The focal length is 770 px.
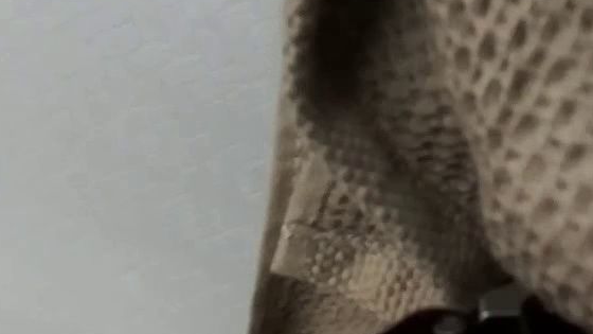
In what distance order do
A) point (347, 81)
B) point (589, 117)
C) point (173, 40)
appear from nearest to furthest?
1. point (589, 117)
2. point (347, 81)
3. point (173, 40)

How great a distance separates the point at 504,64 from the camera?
0.351ft

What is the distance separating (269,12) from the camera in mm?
254

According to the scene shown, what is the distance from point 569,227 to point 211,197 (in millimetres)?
178

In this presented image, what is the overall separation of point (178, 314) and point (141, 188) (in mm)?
45

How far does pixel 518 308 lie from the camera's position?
0.120 metres

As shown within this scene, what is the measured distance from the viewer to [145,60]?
0.268 metres

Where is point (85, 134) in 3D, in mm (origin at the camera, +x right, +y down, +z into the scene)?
(-69, -11, 278)

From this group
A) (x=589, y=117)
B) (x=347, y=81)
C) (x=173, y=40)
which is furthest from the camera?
(x=173, y=40)

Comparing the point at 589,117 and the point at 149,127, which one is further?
the point at 149,127

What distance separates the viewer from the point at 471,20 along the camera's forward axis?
10.8cm

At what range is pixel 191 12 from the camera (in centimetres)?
26.1

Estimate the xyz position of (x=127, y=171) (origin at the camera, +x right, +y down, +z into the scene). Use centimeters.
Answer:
(-5.5, 0.2, 27.5)

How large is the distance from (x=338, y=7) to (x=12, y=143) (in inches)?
7.23

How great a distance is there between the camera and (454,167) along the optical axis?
14.1 cm

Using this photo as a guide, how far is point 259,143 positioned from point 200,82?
0.091 ft

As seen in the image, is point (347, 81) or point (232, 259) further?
point (232, 259)

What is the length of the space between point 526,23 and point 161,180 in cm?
18.6

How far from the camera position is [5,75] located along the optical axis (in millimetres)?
282

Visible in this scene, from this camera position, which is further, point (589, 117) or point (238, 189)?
point (238, 189)

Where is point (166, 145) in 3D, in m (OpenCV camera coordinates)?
(-0.042, -0.007, 0.270)

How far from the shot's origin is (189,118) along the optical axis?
0.267 metres
